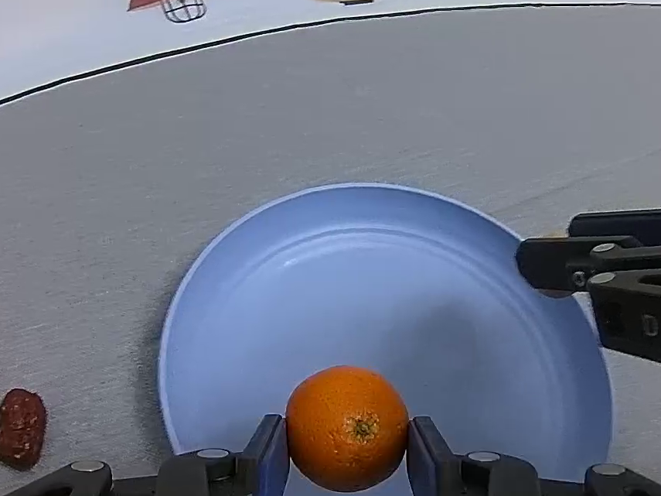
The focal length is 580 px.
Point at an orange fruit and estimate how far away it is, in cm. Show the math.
Pixel: (344, 417)
Edge pixels: (347, 366), (347, 491)
Apparent size = 491 − 366 = 125 px
True size ≈ 3.4 cm
Depth = focal length × true size ÷ apparent size = 580 × 3.4 ÷ 125 = 15.8 cm
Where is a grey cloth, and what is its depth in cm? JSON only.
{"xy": [56, 215], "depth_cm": 27.2}
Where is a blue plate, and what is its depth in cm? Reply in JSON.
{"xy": [396, 281], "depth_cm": 28.2}
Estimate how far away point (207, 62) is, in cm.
36.1
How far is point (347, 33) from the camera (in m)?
0.410
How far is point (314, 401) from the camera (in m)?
0.150
